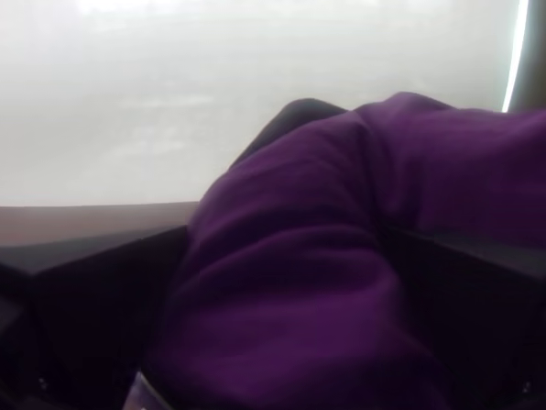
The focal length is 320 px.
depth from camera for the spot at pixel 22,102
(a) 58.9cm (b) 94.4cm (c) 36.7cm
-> (c) 36.7cm
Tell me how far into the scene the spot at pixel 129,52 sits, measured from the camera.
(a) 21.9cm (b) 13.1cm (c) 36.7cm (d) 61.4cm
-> (c) 36.7cm
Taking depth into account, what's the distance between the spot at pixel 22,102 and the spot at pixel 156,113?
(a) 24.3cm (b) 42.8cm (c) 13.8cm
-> (a) 24.3cm
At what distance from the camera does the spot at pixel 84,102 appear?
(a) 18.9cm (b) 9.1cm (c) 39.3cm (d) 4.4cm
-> (c) 39.3cm
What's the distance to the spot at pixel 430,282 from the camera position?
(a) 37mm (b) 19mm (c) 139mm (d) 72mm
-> (d) 72mm
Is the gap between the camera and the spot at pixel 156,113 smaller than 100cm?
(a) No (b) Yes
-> (b) Yes
